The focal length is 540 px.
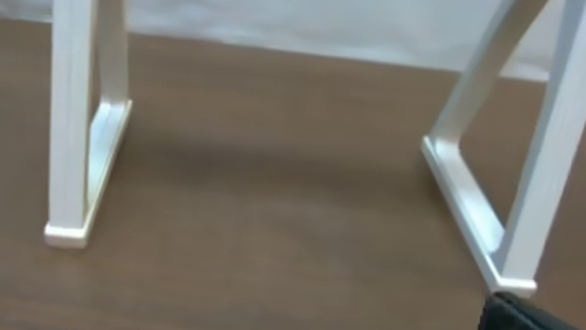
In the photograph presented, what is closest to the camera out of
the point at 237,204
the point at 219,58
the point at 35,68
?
the point at 237,204

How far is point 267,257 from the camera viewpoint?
354mm

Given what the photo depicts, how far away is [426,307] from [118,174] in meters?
0.228

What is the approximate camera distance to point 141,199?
1.232ft

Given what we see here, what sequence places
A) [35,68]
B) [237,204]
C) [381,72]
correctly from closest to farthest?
1. [237,204]
2. [35,68]
3. [381,72]

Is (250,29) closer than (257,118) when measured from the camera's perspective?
No

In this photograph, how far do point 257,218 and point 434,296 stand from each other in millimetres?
124

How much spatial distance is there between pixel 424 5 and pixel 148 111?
0.341 meters

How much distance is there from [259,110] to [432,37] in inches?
10.01

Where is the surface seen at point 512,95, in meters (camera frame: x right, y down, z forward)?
(0.243, -0.079, 0.637)

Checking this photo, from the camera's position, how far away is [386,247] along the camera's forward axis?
38.5 centimetres

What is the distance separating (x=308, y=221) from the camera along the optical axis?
1.286ft

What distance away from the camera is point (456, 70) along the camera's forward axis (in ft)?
2.188

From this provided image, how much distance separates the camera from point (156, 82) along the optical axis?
514 mm

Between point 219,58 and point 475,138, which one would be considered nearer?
point 475,138

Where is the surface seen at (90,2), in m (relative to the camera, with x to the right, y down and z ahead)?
(-0.108, -0.086, 0.274)

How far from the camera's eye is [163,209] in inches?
14.59

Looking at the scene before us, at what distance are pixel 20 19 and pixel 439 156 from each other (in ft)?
1.533

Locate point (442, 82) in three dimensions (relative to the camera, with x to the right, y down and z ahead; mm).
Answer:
(167, -94, 633)

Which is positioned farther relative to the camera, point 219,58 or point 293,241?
point 219,58

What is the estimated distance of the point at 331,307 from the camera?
0.332 m

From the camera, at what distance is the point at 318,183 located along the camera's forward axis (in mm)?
431

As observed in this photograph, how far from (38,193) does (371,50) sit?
41.9cm
